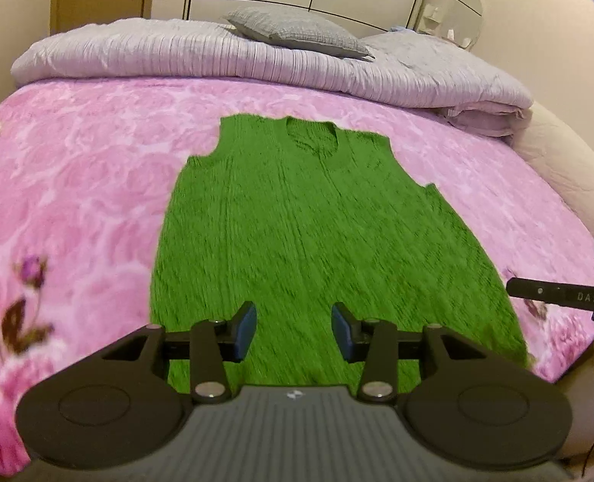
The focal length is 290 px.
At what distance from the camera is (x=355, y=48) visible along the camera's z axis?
76.0 centimetres

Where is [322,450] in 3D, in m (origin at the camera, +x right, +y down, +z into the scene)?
(0.005, 0.039, 0.042)

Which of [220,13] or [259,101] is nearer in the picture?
[259,101]

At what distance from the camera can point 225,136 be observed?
0.422 m

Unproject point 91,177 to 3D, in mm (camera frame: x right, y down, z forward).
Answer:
(-277, -86, 305)

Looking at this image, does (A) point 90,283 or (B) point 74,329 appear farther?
(A) point 90,283

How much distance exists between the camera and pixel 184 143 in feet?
1.326

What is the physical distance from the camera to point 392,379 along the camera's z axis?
0.203ft

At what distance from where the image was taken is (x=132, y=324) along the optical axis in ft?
0.640

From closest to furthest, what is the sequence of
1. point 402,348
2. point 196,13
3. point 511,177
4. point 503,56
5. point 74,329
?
point 402,348 → point 74,329 → point 511,177 → point 503,56 → point 196,13

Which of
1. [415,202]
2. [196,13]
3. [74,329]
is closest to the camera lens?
[74,329]

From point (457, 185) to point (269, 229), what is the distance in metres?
0.452

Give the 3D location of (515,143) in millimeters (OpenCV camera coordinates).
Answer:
(943, -421, 913)

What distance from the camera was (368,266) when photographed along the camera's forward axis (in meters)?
0.285

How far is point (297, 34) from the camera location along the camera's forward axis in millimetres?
641

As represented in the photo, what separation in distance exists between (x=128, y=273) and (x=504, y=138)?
136.3cm

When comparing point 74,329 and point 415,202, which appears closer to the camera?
point 74,329

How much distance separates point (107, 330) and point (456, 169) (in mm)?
712

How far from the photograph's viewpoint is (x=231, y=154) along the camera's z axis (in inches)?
15.19

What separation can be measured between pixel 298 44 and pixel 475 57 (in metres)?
0.811

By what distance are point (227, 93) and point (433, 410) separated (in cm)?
66.7

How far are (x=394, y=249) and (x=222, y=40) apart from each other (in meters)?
0.667

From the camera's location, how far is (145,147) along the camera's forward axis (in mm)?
378
